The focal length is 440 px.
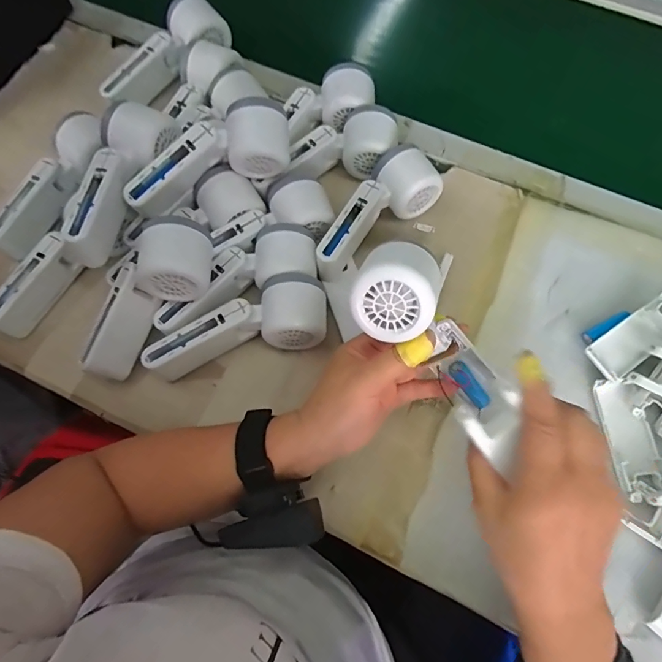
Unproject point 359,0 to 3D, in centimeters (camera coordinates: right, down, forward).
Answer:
(8.5, -97.0, 131.0)

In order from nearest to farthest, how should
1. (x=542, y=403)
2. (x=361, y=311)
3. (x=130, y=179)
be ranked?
(x=542, y=403) → (x=361, y=311) → (x=130, y=179)

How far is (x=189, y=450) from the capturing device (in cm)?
32.3

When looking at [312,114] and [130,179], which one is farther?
[312,114]

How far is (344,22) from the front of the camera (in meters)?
1.397

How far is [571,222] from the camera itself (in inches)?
18.03

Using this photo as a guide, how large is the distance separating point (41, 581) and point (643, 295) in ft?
1.733

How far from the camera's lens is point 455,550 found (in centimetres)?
35.3

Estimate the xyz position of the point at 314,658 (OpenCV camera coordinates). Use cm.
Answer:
(-1.4, 27.0, 35.4)

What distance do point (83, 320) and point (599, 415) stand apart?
1.618 ft

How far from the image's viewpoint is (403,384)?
1.169ft

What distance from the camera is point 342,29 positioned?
4.682 ft

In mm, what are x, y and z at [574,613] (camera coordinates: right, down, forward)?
(133, 155, 232)

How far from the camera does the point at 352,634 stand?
0.382m

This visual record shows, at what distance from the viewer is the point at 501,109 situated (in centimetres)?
79.8

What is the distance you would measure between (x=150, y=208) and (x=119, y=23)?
35.0 centimetres

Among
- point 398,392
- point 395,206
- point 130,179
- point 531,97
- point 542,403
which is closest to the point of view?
point 542,403

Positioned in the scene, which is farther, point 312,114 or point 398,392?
point 312,114

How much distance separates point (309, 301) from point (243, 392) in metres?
0.110

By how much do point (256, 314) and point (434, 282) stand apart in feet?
0.553

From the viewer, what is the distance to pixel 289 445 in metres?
0.313

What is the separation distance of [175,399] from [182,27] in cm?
40.6

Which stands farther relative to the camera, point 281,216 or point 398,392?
point 281,216
